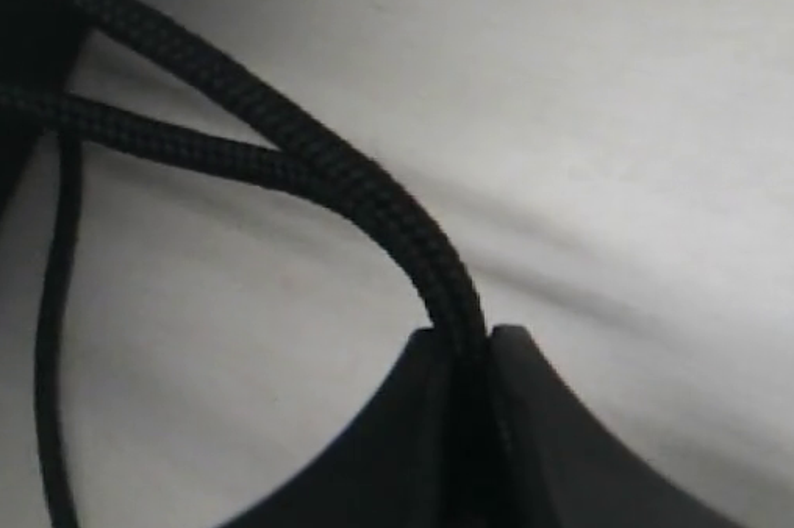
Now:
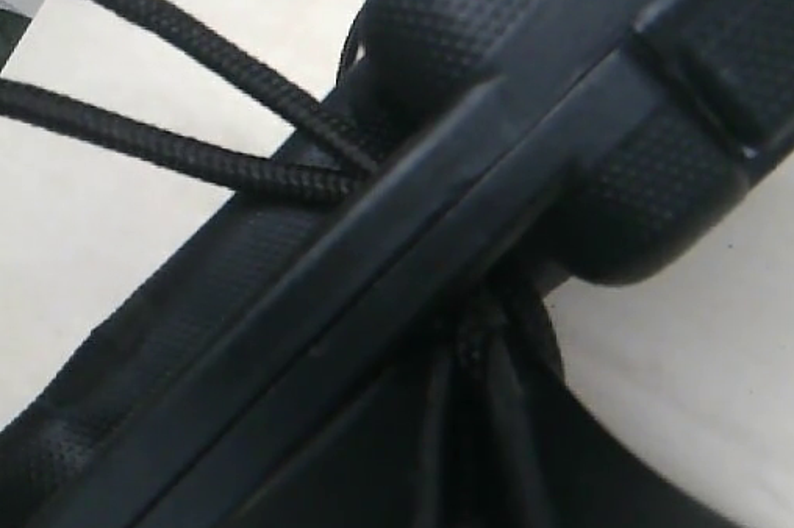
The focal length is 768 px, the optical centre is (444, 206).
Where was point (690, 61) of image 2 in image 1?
out of view
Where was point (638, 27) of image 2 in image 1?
out of view
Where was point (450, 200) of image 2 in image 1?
out of view
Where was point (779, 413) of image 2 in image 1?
[419, 171]
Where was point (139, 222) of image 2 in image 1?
out of view
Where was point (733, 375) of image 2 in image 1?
[379, 146]
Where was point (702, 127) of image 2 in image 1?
out of view
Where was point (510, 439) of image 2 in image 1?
on the gripper
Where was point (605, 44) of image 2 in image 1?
out of view
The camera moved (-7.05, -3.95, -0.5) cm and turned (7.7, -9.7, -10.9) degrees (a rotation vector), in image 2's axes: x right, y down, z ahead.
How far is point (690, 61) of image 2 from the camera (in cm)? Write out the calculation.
In image 1: out of view, so can't triangulate
Estimated depth ≈ 8.9 cm
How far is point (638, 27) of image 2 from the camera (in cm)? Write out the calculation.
In image 1: out of view, so can't triangulate
Estimated depth ≈ 8.9 cm
